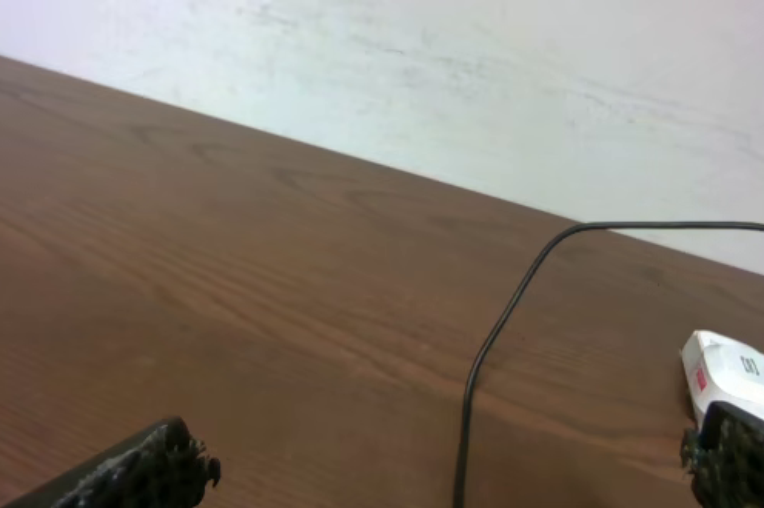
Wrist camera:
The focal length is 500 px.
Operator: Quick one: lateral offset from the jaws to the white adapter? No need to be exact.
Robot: It's 188mm to the right.
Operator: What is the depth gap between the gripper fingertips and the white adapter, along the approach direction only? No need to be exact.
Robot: About 189mm.
